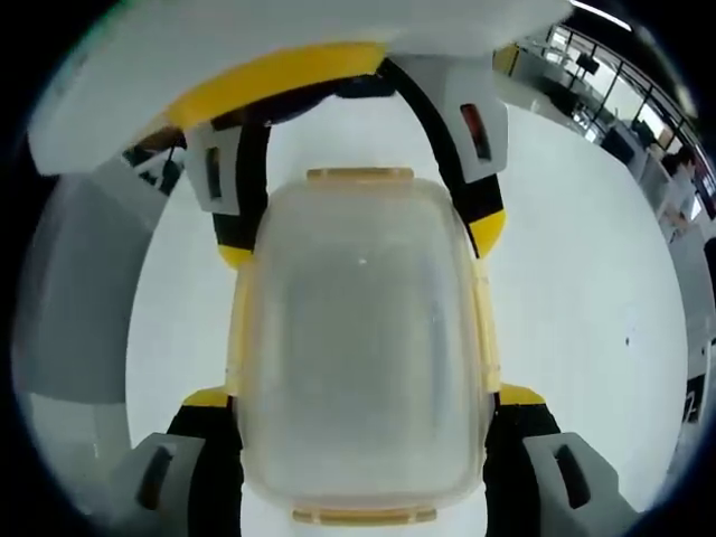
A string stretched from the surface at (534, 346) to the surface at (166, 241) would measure 38.1 centimeters.
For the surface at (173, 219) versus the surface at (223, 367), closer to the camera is the surface at (223, 367).
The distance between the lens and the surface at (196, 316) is 16.6 centimeters.
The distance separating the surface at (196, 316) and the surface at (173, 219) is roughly 13.5 centimeters.
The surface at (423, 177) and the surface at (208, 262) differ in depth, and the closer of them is the surface at (208, 262).
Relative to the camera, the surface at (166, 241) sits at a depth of 19.8 centimeters.
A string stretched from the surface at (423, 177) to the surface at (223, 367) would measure 25.2 centimeters.
